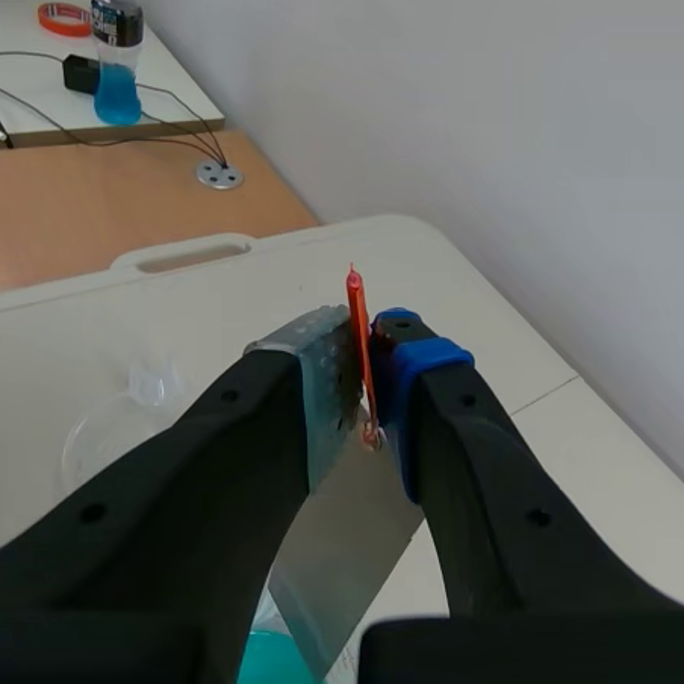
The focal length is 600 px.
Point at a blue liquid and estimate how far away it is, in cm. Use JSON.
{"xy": [117, 97], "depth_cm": 94.5}
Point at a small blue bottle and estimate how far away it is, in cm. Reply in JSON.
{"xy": [117, 14], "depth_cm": 83.9}
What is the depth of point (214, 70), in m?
1.08
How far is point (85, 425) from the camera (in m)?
0.31
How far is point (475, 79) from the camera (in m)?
0.67
